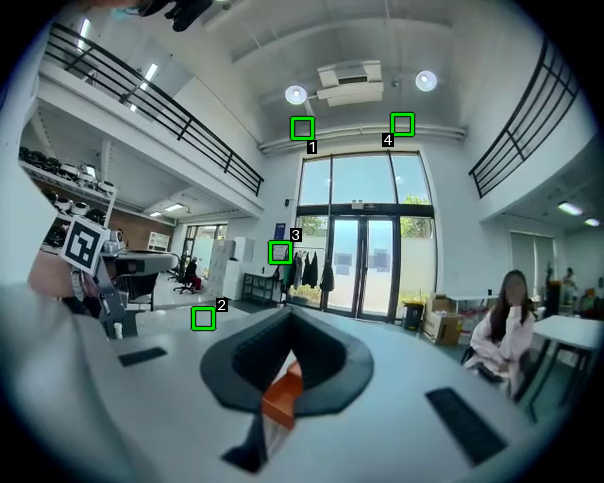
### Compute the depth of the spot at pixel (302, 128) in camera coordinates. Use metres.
3.72 m

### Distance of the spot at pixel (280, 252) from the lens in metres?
3.39 m

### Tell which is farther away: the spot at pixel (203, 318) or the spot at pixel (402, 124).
the spot at pixel (402, 124)

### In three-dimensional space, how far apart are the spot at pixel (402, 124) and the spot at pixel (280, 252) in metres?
4.33 m

